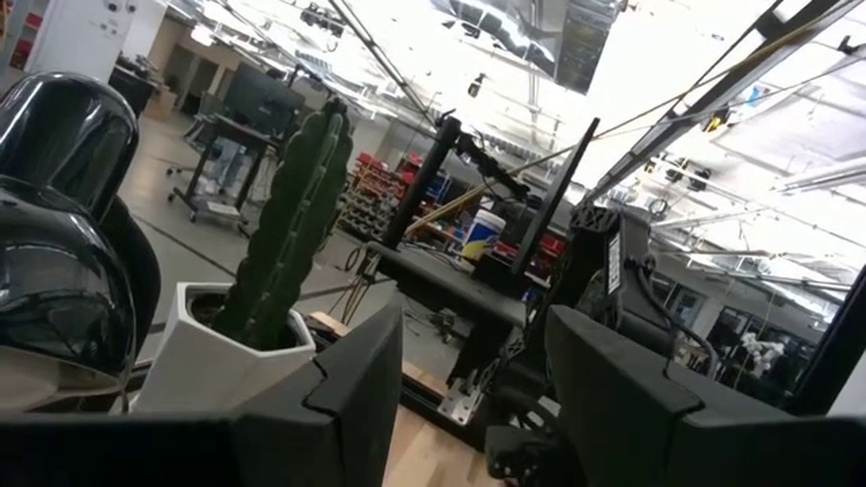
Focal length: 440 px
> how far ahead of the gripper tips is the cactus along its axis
28.4 centimetres
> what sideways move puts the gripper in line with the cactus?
13.4 centimetres to the left
